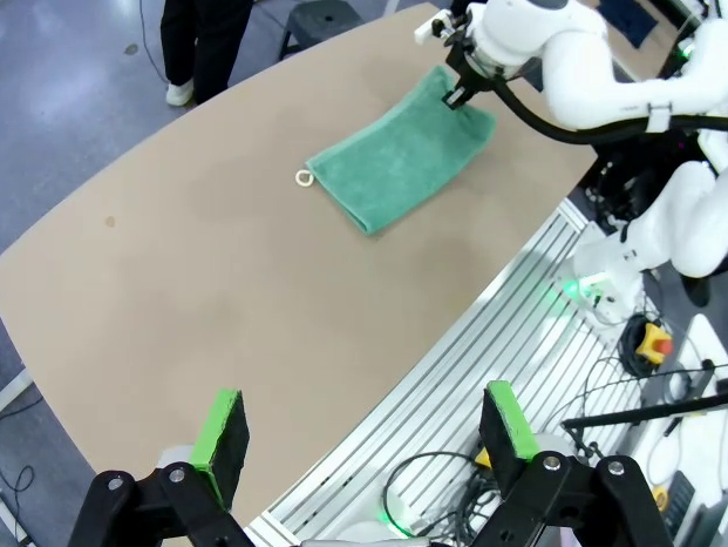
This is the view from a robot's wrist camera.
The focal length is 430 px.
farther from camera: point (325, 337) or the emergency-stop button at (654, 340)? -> emergency-stop button at (654, 340)
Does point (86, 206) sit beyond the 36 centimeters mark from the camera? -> Yes
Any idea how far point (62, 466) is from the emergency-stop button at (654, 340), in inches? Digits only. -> 75.2
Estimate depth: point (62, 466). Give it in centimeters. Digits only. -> 115.2
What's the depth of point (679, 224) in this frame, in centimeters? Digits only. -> 63.5
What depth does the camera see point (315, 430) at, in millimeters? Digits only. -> 582
